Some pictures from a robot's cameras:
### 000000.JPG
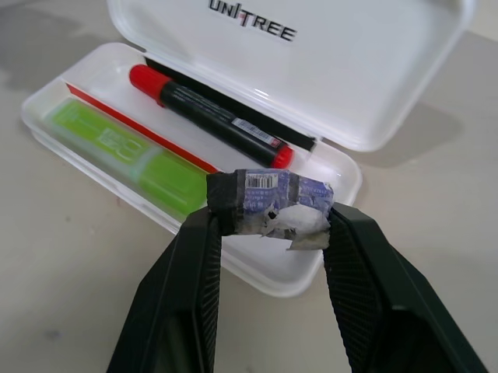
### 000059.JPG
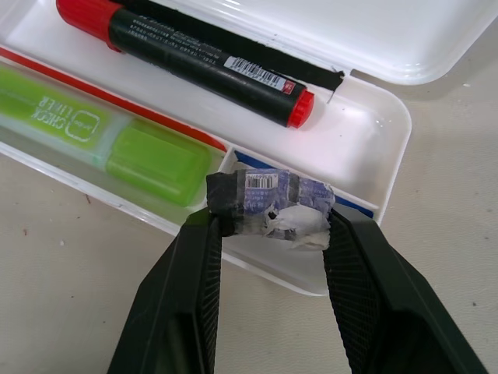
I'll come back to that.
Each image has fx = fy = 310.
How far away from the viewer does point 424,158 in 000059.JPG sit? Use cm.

Approximately 13 centimeters

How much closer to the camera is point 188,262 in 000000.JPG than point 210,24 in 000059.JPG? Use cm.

6 centimeters

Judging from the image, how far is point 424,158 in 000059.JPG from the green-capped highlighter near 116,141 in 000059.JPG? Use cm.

Approximately 13 centimeters

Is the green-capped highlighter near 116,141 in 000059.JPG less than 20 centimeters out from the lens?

Yes

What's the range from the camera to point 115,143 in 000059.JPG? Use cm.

Approximately 12 centimeters

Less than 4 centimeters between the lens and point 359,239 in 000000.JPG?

No

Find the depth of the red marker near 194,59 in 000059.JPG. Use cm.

Approximately 13 centimeters

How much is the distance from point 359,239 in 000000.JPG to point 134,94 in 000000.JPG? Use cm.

Approximately 18 centimeters

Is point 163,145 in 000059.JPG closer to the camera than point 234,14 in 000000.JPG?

Yes

